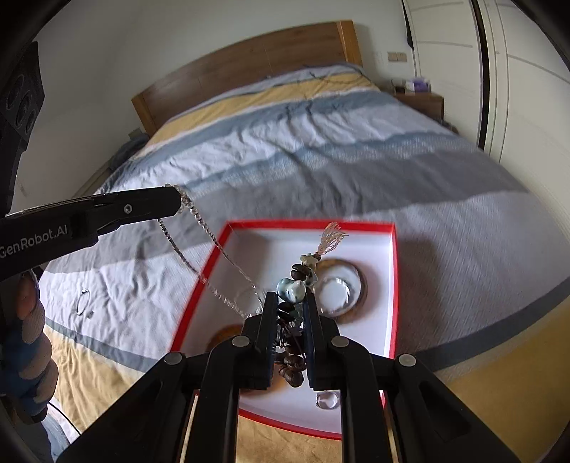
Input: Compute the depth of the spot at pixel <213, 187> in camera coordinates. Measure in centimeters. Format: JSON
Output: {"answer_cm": 45.0}
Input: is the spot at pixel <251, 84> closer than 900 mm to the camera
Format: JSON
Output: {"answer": false}
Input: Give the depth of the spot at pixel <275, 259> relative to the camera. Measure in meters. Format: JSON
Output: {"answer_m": 0.265}
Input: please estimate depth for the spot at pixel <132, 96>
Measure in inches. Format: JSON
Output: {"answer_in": 47.9}
